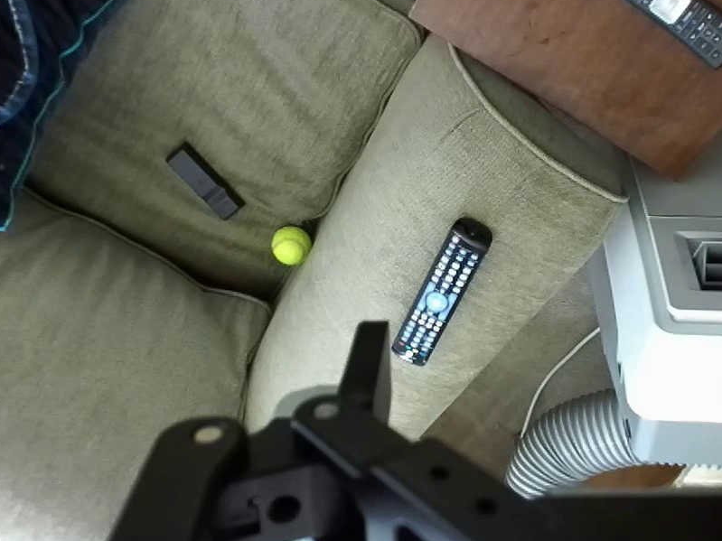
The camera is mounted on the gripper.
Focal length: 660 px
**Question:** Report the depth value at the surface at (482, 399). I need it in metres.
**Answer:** 1.833 m.

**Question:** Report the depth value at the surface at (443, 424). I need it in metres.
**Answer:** 1.902 m.

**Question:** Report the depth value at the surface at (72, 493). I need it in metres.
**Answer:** 0.915 m.

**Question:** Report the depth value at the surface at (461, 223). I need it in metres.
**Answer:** 0.739 m.

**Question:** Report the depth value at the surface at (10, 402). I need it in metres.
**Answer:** 0.929 m.

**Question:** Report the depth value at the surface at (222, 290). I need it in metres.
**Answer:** 1.170 m.

